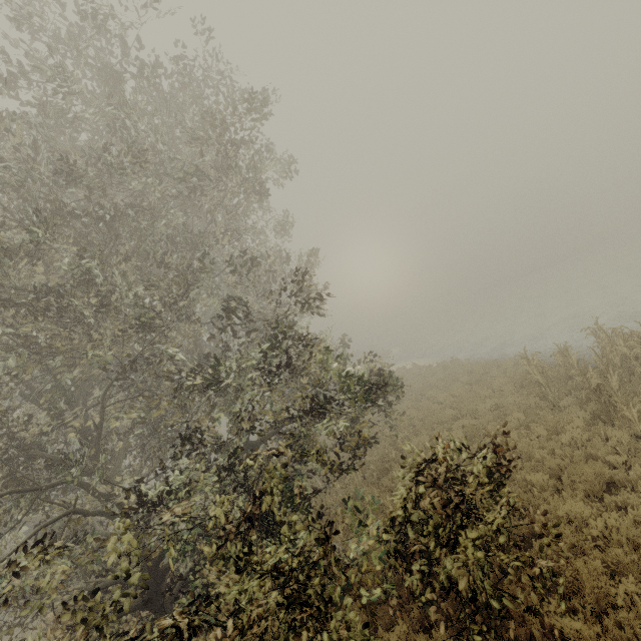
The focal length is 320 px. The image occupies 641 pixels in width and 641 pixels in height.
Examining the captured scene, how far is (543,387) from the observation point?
12172 millimetres

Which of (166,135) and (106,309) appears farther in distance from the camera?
(166,135)

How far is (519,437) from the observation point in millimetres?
10578

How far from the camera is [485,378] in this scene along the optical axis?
17.4m

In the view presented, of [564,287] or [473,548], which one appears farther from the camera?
[564,287]

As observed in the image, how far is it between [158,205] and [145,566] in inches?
327

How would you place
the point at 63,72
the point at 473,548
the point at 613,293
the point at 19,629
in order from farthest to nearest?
the point at 613,293
the point at 19,629
the point at 63,72
the point at 473,548

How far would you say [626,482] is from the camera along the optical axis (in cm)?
732

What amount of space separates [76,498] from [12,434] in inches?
76.5

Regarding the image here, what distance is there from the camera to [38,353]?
6.20m

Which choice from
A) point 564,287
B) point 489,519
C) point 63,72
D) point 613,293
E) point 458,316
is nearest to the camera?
point 489,519

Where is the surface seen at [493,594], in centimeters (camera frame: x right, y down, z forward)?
(238, 378, 442)

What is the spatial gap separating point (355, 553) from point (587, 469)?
5.79 m

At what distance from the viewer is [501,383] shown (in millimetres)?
15430

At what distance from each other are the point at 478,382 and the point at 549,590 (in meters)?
12.3

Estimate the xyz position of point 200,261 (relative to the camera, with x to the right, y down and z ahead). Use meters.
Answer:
(-2.61, -1.28, 7.00)

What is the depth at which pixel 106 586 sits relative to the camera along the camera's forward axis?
22.6ft

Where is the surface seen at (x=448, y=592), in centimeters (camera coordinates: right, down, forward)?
(209, 445, 524)

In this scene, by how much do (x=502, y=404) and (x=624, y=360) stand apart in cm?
427

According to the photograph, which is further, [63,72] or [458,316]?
[458,316]
